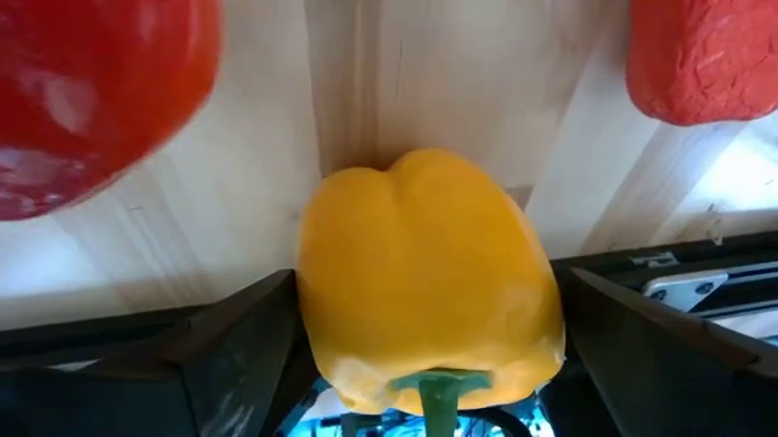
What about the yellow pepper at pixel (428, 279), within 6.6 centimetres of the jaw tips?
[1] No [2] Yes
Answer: 2
